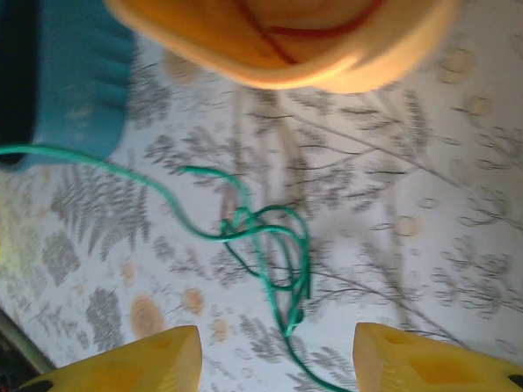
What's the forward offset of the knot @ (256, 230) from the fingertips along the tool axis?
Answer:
Close to 10.1 cm.
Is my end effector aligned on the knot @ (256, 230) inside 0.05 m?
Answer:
Yes.
